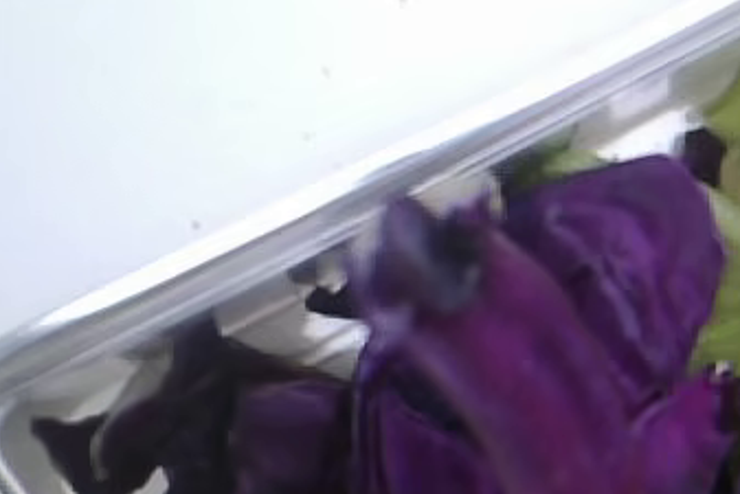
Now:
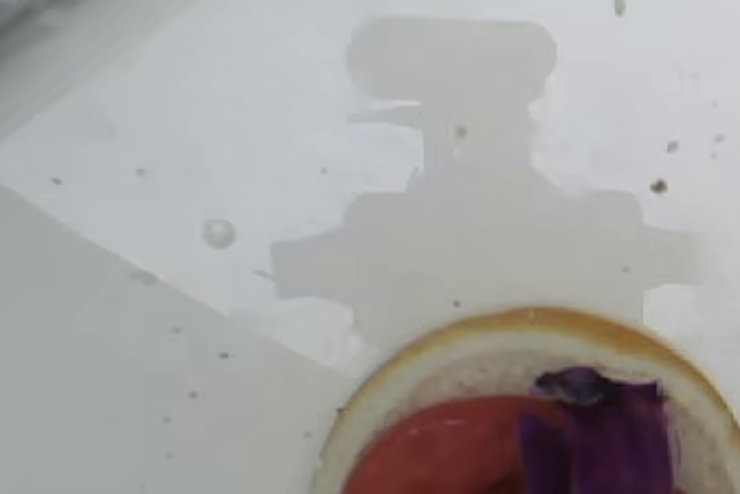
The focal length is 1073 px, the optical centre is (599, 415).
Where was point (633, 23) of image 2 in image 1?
out of view
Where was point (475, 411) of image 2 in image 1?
out of view
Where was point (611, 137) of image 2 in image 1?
out of view
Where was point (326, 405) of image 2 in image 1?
out of view
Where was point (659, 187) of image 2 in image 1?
out of view
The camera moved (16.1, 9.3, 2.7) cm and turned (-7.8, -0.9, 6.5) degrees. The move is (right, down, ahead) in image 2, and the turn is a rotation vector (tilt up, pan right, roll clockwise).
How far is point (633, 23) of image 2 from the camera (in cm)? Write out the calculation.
Same point in image 1: out of view, so can't triangulate
Estimated depth ≈ 20.5 cm
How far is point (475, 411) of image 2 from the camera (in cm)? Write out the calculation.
Same point in image 1: out of view, so can't triangulate
Estimated depth ≈ 20.4 cm
